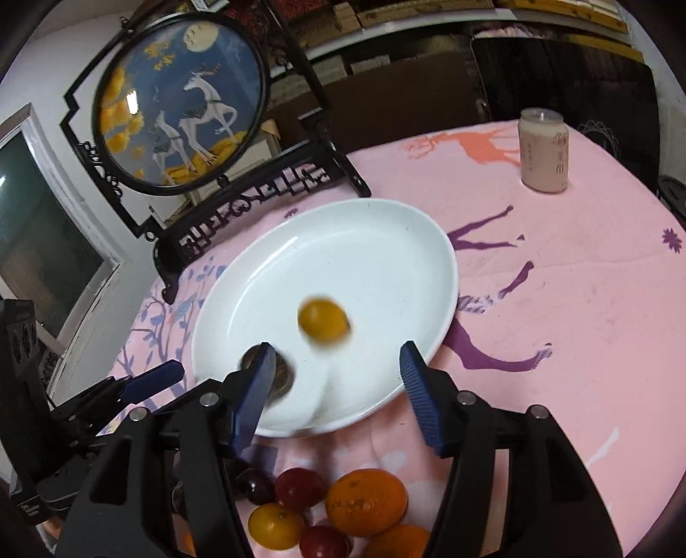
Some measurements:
<question>The spot at (296, 181) and the spot at (320, 475): which of them is farther from the lens? Format: JSON</question>
<answer>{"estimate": "spot at (296, 181)"}</answer>
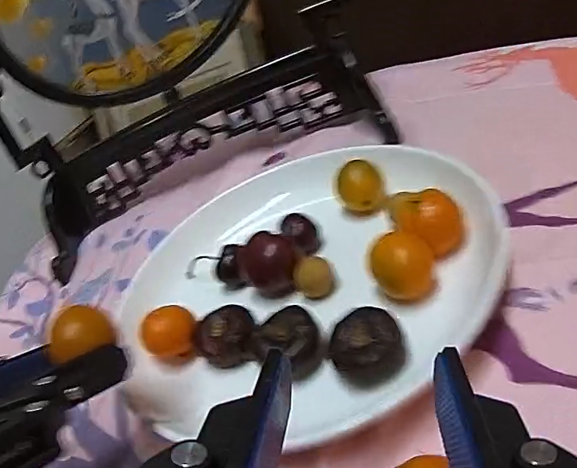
<question>The spot at (188, 286) and the spot at (531, 283): which of them is farther from the lens? Format: JSON</question>
<answer>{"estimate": "spot at (188, 286)"}</answer>
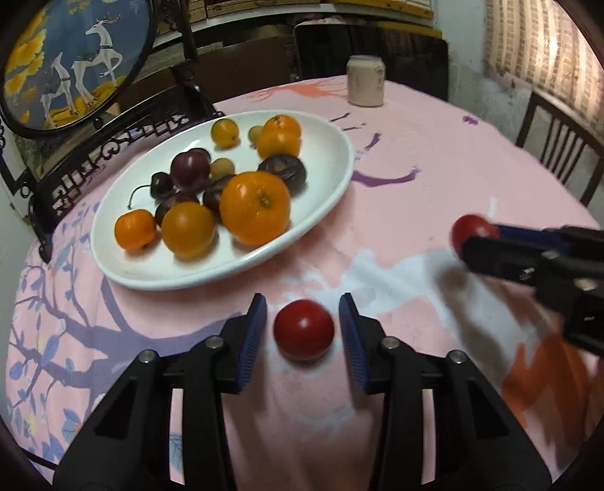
<question>The spot at (426, 348) and the spot at (229, 140): which of them is farther from the lens? Format: JSON</question>
<answer>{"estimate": "spot at (229, 140)"}</answer>
